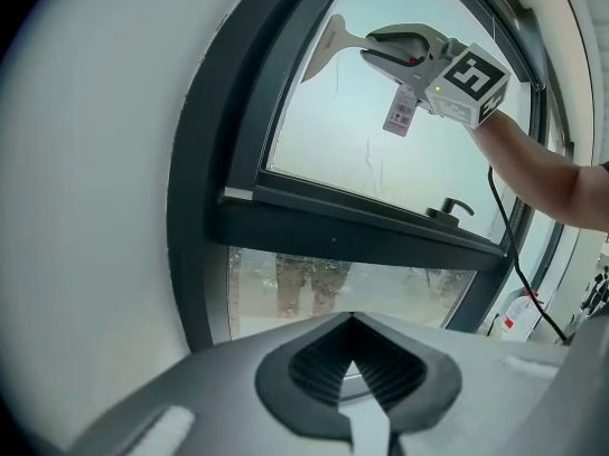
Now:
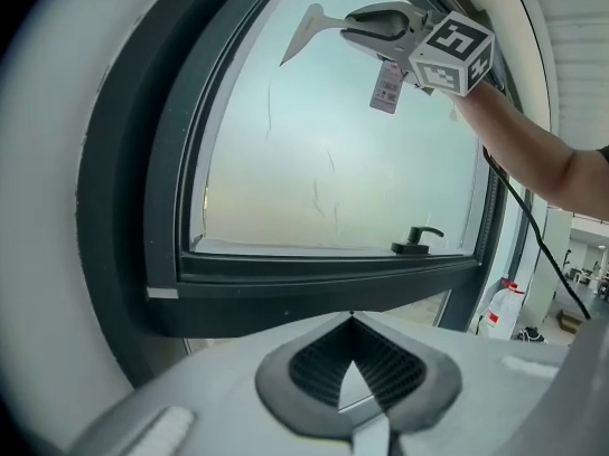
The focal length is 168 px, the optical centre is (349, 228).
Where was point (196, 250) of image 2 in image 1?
[271, 170]
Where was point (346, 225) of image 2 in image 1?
[389, 182]
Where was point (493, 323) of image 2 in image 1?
[507, 328]
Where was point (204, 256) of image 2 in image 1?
[278, 174]
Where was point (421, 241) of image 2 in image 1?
[452, 213]
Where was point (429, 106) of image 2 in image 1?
hidden
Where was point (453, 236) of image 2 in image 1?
[483, 222]
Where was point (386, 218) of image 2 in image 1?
[424, 185]
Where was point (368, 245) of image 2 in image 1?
[406, 203]
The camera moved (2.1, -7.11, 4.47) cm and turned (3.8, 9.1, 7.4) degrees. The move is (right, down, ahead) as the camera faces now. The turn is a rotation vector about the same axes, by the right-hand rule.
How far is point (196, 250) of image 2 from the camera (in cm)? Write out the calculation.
Match in image 1: (271, 170)
Lens distortion: too large to triangulate
Depth by eye ≈ 14.4 cm
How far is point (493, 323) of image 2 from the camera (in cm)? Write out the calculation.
Match in image 1: (507, 328)
Lens distortion: too large to triangulate
Depth by eye ≈ 101.9 cm
